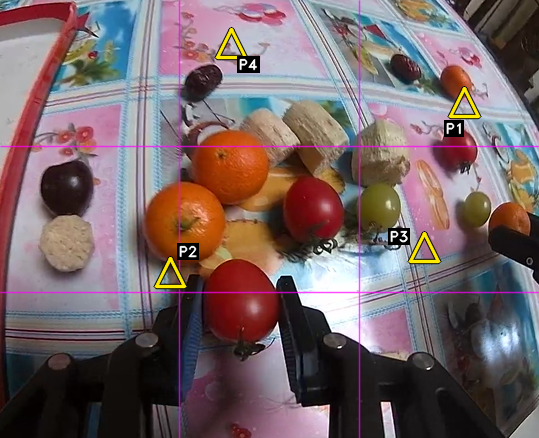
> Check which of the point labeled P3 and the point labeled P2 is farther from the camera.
the point labeled P3
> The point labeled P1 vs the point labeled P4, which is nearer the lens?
the point labeled P4
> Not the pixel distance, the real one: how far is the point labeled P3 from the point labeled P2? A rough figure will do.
0.15 m
